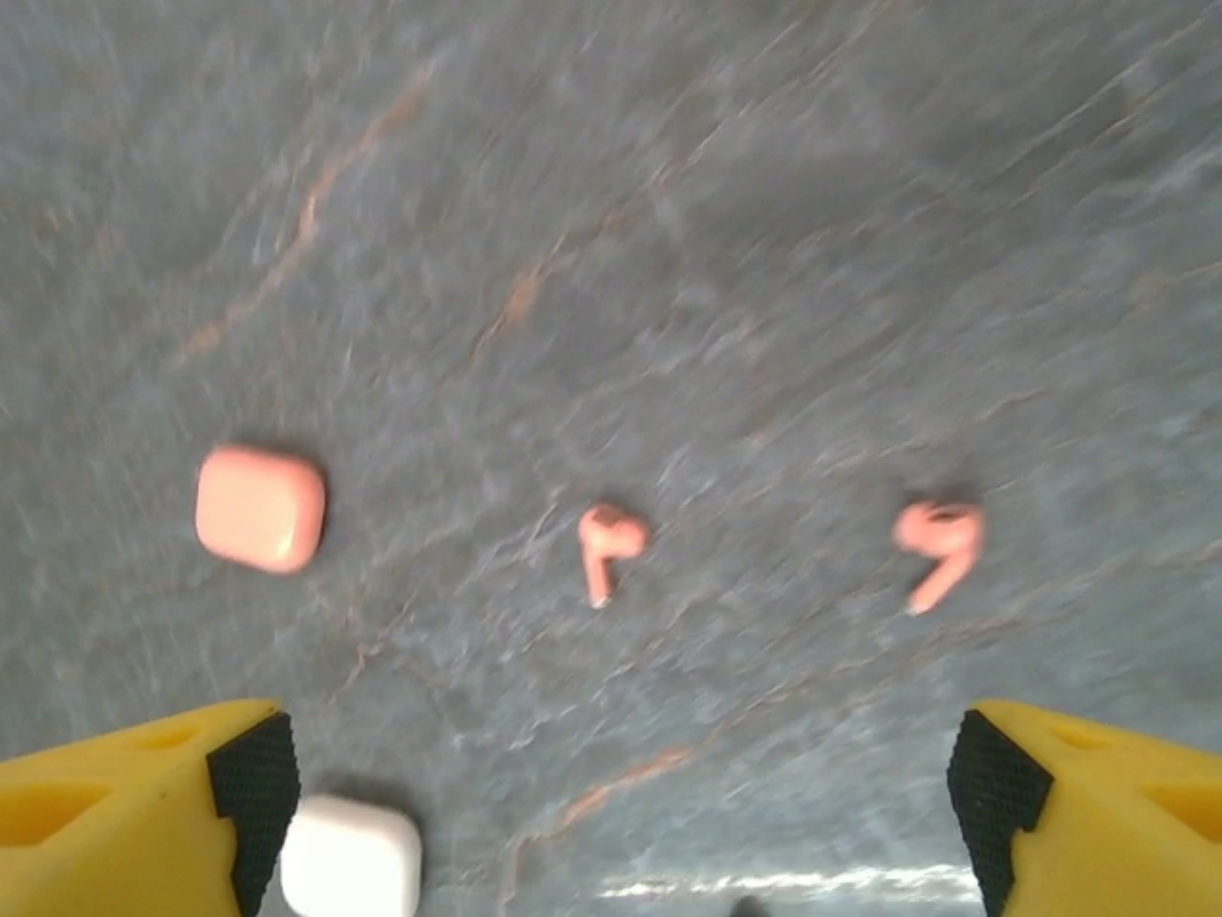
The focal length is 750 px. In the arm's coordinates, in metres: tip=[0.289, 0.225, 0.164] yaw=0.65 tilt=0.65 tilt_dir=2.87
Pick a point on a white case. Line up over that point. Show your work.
White case: pixel (350, 860)
Where the gripper would land: (825, 588)
Error right in the picture ≈ -0.168 m
Error up in the picture ≈ -0.105 m
Picture right, in the arm's axes = (cos(yaw), sin(yaw)) = (cos(0.65), sin(0.65)) = (0.796, 0.605)
Picture up, in the arm's axes = (-sin(yaw), cos(yaw)) = (-0.605, 0.796)
Move = error right * picture right + error up * picture up = -0.168 * (0.796, 0.605) + (-0.105) * (-0.605, 0.796) = (-0.070, -0.185) m
Target = tip + move = (0.289, 0.225) + (-0.070, -0.185) = (0.219, 0.040) m
Distance to move = sqrt((-0.070)^2 + (-0.185)^2) = 0.198 m
Lined up before the move (within 0.02 m)? 0.198 >= 0.02, so no
